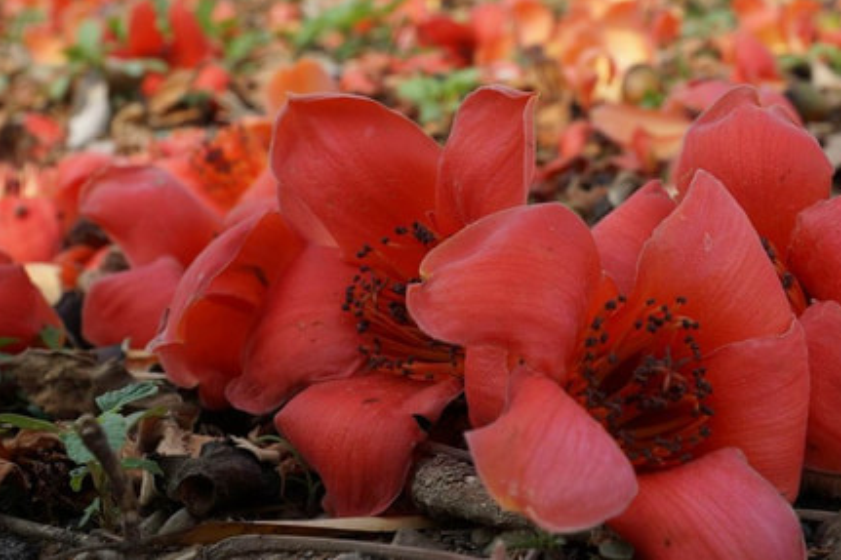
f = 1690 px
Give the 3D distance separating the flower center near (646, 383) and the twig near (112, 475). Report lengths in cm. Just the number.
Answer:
13.0
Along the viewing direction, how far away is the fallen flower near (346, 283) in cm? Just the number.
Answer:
46.8
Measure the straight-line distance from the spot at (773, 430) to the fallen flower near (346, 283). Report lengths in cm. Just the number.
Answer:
13.3
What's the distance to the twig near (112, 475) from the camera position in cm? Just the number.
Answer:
39.9
